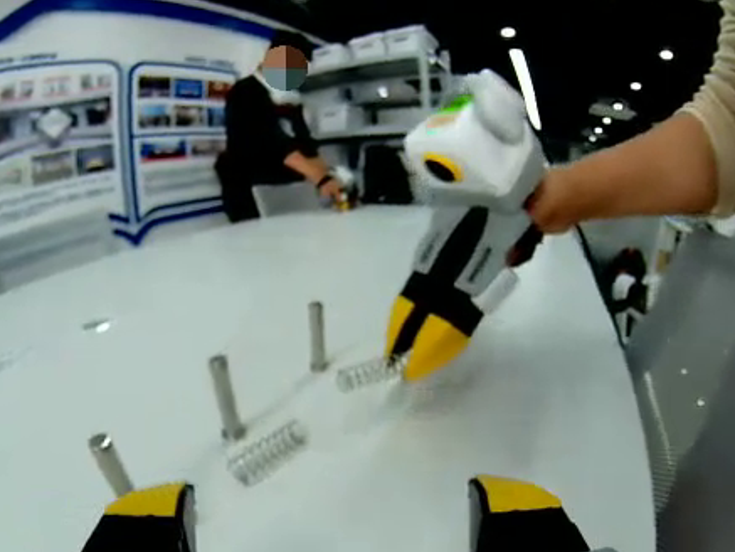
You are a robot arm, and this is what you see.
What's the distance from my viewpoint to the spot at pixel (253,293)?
48.0 cm
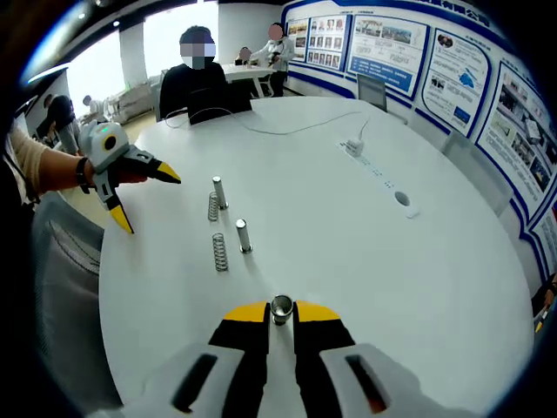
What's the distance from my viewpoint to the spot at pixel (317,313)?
8.5 cm
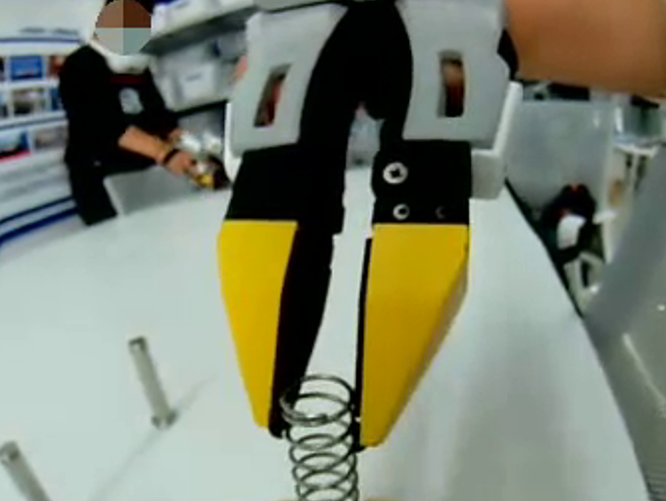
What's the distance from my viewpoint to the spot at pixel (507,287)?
38.4 cm
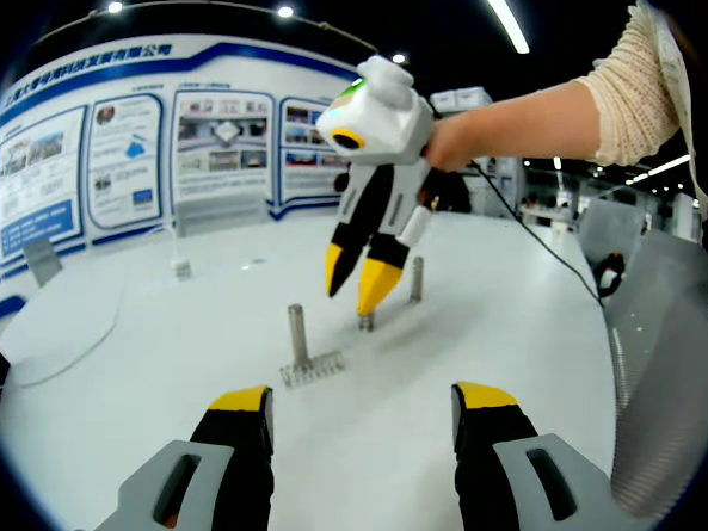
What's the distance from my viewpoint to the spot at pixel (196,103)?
145.8 cm
